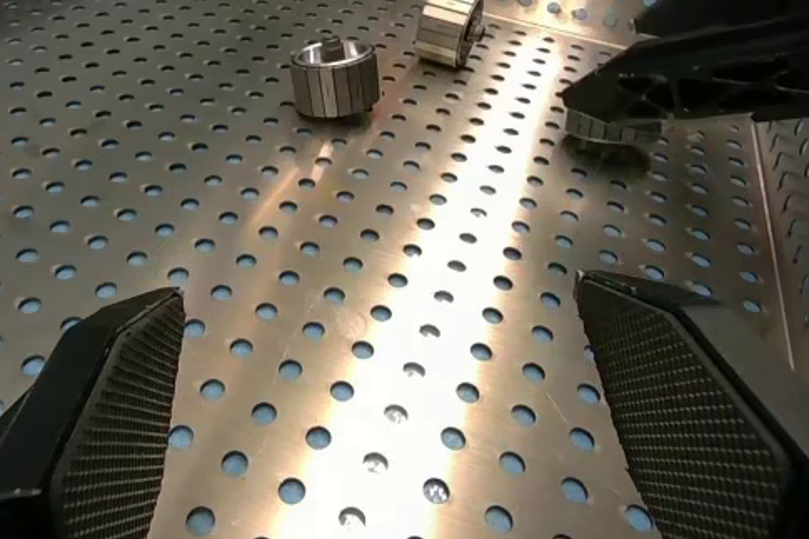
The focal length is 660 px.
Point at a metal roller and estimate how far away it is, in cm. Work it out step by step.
Location: (334, 70)
Opposite edges: (292, 81), (377, 73)
Span in pixels = sqrt((377 - 292)**2 + (81 - 73)**2) = 85 px
Real span ~ 3.6 cm
Distance = focal length * real span / span in pixels = 660 * 3.6 / 85 = 28.0 cm
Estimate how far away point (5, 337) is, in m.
0.183
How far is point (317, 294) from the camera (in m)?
0.204
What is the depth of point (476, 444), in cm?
16.7
